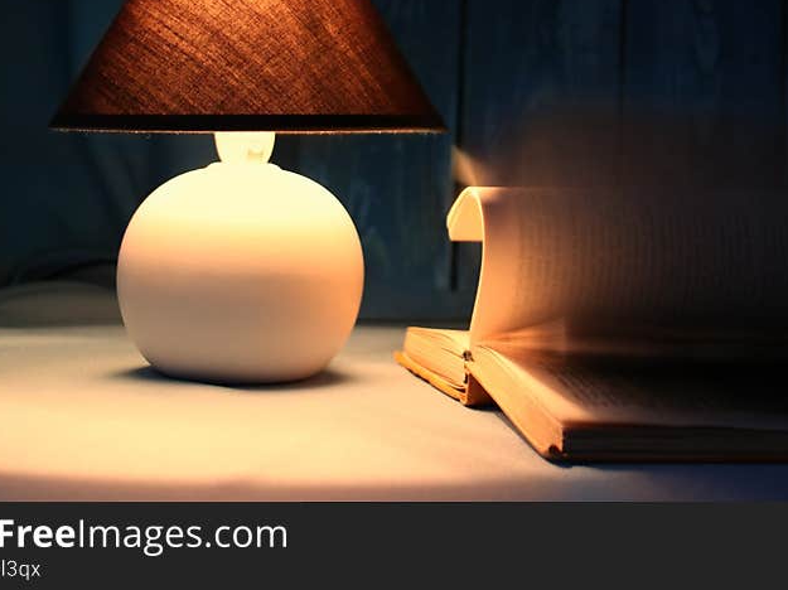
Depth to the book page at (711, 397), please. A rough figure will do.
It's about 97 cm away.
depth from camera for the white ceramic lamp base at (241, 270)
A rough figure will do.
Somewhere near 104 cm.
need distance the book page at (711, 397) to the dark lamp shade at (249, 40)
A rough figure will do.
It comes to 27 cm.
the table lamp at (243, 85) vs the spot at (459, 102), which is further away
The spot at (459, 102) is more distant.
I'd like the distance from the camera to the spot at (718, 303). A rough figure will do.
Its depth is about 109 cm.
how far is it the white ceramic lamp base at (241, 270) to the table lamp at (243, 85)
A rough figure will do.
I'd say 9 cm.
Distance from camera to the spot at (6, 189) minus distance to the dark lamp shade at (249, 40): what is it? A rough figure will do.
The gap is 31 cm.
